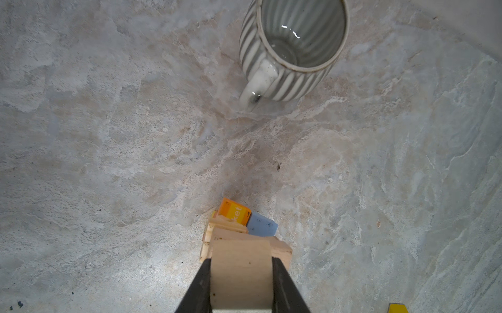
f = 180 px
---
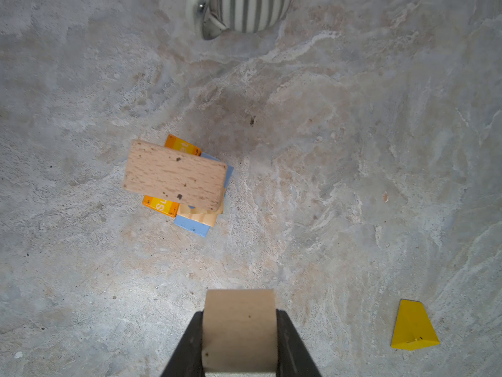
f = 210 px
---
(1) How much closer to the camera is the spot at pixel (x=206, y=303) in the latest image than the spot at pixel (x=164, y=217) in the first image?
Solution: 12.3 centimeters.
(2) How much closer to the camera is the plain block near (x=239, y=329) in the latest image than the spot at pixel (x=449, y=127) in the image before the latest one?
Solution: 19.9 centimeters.
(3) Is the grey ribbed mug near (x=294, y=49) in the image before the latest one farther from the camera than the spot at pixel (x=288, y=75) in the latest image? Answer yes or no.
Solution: No.
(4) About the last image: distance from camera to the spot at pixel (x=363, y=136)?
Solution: Roughly 25.6 centimeters.
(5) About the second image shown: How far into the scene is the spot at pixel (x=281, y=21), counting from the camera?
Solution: Roughly 24.4 centimeters.
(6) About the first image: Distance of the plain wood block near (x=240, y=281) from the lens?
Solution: Roughly 8.8 centimeters.
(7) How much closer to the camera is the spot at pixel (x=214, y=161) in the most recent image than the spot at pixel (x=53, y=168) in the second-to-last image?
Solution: 5.9 centimeters.
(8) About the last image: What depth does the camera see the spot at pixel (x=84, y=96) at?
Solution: Roughly 21.7 centimeters.
